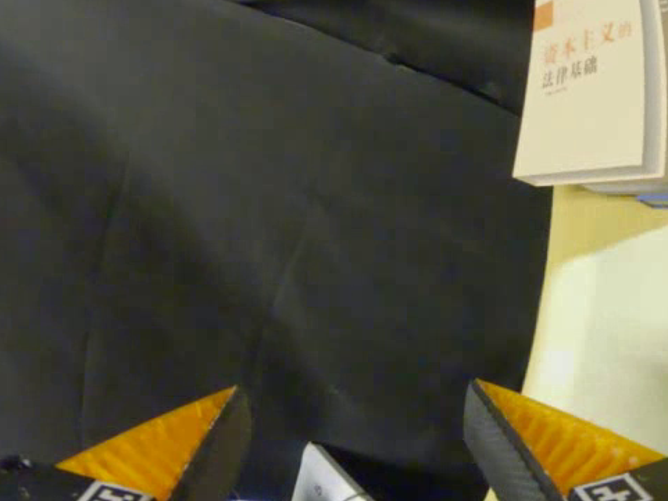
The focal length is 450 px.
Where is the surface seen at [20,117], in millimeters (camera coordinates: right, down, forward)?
(-589, -253, 639)

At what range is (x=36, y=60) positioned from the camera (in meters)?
0.62

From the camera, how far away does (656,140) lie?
0.29 metres

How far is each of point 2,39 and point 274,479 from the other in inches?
46.80

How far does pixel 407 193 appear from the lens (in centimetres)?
82.2

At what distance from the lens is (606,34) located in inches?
13.33

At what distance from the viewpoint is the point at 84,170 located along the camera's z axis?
690mm

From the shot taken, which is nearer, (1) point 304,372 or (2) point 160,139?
(2) point 160,139

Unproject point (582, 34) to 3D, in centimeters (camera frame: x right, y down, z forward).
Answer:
(26.6, -25.9, 37.0)

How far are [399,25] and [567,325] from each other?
593 millimetres

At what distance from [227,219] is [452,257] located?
435 mm

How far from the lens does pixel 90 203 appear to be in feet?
2.31

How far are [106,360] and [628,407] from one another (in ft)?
2.70

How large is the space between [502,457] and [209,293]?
2.385 feet

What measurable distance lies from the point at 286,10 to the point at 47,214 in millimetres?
599

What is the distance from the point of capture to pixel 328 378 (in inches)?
33.72

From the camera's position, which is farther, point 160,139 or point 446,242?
point 446,242

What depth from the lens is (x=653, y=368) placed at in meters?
0.36

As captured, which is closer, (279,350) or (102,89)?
(102,89)

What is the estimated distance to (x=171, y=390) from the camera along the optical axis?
2.569 feet

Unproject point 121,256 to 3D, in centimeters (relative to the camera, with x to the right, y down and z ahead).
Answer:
(-37.5, 2.1, 73.1)
